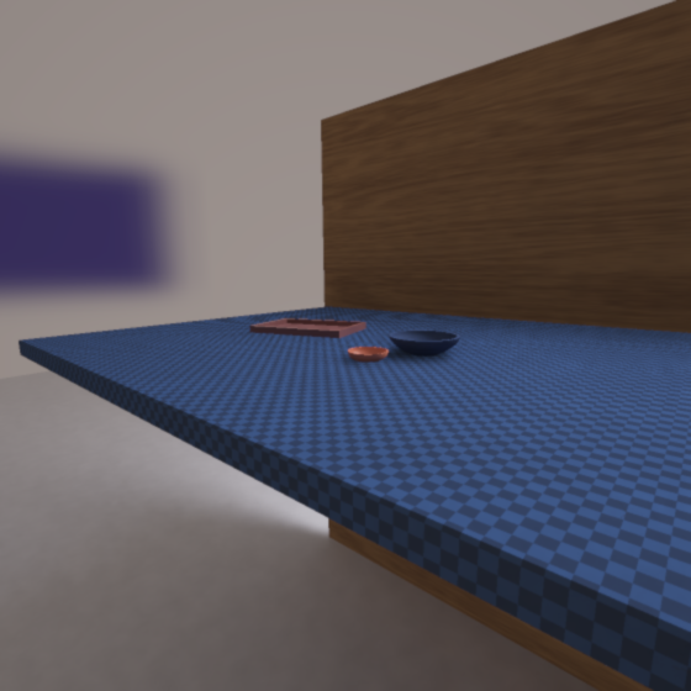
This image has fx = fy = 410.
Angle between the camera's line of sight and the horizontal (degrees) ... 11
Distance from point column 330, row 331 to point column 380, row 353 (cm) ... 21.8
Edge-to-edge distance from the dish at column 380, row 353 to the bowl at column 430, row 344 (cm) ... 1.7
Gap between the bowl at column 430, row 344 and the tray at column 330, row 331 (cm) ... 13.7
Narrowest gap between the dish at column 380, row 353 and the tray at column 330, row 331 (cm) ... 15.3
